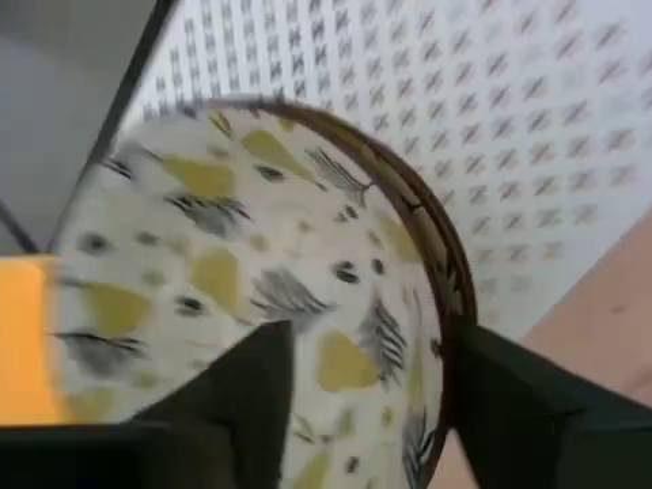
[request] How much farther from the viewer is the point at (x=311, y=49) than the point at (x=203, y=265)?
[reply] Relative to the point at (x=203, y=265), the point at (x=311, y=49) is further back by 6.1 centimeters.
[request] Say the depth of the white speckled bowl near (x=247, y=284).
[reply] In this image, the depth of the white speckled bowl near (x=247, y=284) is roughly 12.7 centimeters.
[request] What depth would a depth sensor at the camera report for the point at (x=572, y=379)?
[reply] From the viewpoint of this photo, the point at (x=572, y=379) is 6.9 centimeters away.
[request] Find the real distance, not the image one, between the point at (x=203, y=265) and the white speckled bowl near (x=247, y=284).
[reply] Taking depth into account, the point at (x=203, y=265) and the white speckled bowl near (x=247, y=284) are 1.5 centimeters apart.
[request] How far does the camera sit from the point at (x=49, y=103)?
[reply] The range from the camera to the point at (x=49, y=103) is 185.5 centimeters.
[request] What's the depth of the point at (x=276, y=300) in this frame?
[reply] The range from the camera to the point at (x=276, y=300) is 12.4 centimeters.
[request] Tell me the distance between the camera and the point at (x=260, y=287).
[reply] The camera sees the point at (x=260, y=287) at a depth of 12.6 centimeters.
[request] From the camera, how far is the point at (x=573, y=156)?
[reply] From the viewpoint of this photo, the point at (x=573, y=156) is 14.9 centimeters away.
